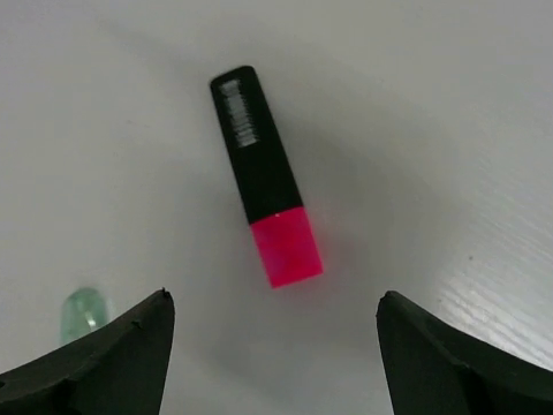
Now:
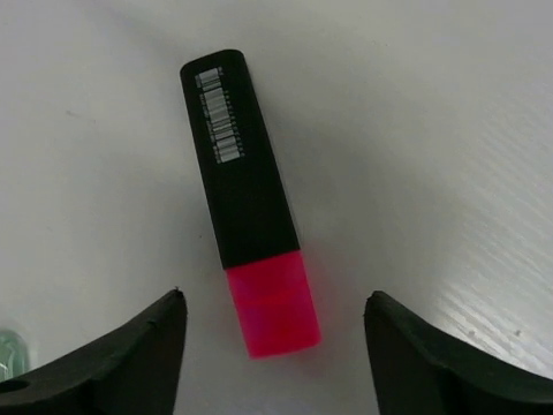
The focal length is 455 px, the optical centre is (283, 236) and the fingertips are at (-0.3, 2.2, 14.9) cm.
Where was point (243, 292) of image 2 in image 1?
[263, 239]
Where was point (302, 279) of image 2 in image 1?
[306, 228]
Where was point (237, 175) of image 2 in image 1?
[254, 155]
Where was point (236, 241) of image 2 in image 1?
[256, 203]
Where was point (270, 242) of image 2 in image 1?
[281, 203]
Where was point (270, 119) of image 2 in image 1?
[279, 123]
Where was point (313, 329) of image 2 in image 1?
[316, 261]
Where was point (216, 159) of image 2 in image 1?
[238, 144]
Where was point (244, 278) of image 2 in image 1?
[263, 229]
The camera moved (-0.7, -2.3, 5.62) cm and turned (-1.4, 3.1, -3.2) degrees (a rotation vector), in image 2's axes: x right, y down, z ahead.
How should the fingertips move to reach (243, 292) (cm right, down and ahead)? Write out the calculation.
Same point in image 1: (263, 239)
Lens distortion: small
With the camera's turn undone = (263, 239) rotated by (1.4, -3.1, 3.2) degrees = (238, 226)
Disparity in y = 226 - 292 = -66 px
Pixels from centre = 226 - 236 = -10 px
Depth = (focal length · move down - pixels from centre · move ahead) / disparity = (455 · (-2.3) - (-10) · 5.62) / (-66) = (-1046.5 - (-56.2)) / (-66) = -990.3 / (-66) = 15.0 cm
Right of the camera = (x - centre x) · depth / focal length = (243 - 283) · 15.0 / 455 = -1.3 cm
Down from the camera = (y - centre y) · depth / focal length = (292 - 236) · 15.0 / 455 = 1.8 cm
From the fingertips = (right, down, depth) - fingertips = (-1.3, 1.8, 15.0) - (-0.3, 2.2, 14.9) = (-1.0, -0.4, 0.1) cm
Would the fingertips close on that exact spot? yes
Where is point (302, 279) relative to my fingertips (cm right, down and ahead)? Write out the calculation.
Same point in image 1: (306, 228)
Lens distortion: small
With the camera's turn undone = (306, 228) rotated by (1.4, -3.1, 3.2) degrees = (282, 218)
Disparity in y = 218 - 279 = -61 px
Pixels from centre = 218 - 236 = -18 px
Depth = (focal length · move down - pixels from centre · move ahead) / disparity = (455 · (-2.3) - (-18) · 5.62) / (-61) = (-1046.5 - (-101.16)) / (-61) = -945.34 / (-61) = 15.5 cm
Right of the camera = (x - centre x) · depth / focal length = (302 - 283) · 15.5 / 455 = 0.6 cm
Down from the camera = (y - centre y) · depth / focal length = (279 - 236) · 15.5 / 455 = 1.5 cm
From the fingertips = (right, down, depth) - fingertips = (0.6, 1.5, 15.5) - (-0.3, 2.2, 14.9) = (0.9, -0.7, 0.6) cm
Would the fingertips close on that exact spot? maybe
